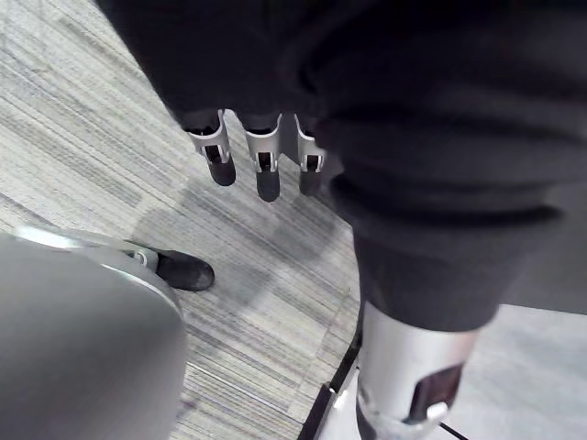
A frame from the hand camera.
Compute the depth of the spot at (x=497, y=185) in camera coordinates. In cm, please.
~4.9 centimetres

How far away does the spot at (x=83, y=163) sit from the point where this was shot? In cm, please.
~50.7 centimetres

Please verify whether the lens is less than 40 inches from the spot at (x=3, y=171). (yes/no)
Yes

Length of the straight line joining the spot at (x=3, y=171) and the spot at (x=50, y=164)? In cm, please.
~7.2 centimetres

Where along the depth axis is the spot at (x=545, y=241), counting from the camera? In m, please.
~0.054 metres

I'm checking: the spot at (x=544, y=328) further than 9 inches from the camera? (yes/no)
Yes

